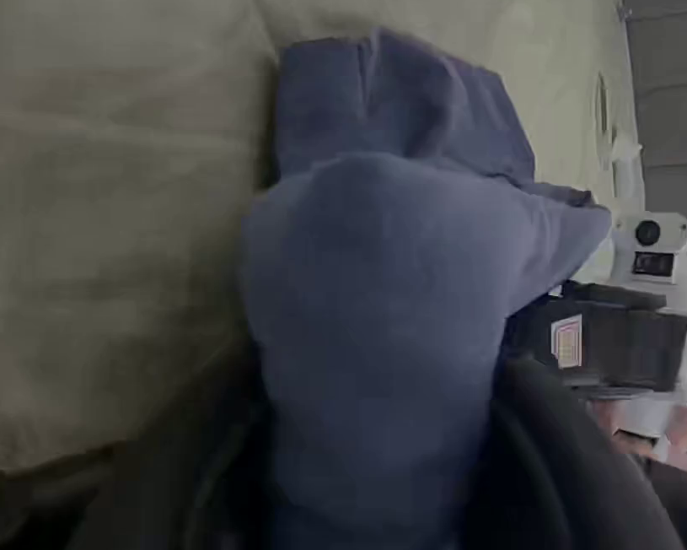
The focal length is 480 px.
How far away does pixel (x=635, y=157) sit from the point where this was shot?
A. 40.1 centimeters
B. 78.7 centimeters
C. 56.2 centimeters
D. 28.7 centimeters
B. 78.7 centimeters
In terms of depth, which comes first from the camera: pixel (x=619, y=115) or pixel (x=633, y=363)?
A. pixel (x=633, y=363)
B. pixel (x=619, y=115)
A. pixel (x=633, y=363)
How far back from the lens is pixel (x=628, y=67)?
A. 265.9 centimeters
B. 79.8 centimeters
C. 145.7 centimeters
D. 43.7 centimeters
B. 79.8 centimeters
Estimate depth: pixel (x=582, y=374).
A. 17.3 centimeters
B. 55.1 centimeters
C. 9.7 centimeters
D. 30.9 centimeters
A. 17.3 centimeters
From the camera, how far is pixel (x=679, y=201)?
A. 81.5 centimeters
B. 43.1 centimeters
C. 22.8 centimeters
A. 81.5 centimeters
